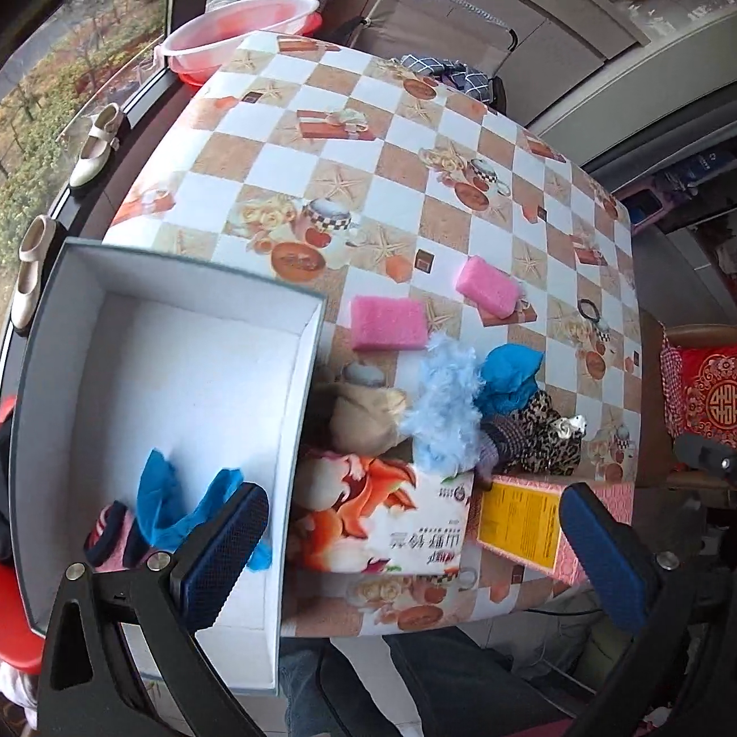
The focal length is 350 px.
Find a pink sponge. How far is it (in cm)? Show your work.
Location: (385, 323)
Endpoints: (389, 298), (389, 350)
Apparent span = 350 − 298 = 52 px
Actual span ≈ 4.8 cm
Depth = focal length × actual span ÷ apparent span = 350 × 4.8 ÷ 52 = 32.3 cm
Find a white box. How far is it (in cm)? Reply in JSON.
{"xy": [190, 359], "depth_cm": 24.6}
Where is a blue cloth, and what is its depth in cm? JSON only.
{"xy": [165, 523], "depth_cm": 19.9}
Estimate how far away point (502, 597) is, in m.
0.350
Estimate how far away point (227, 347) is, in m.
0.261
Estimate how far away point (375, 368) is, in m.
0.321
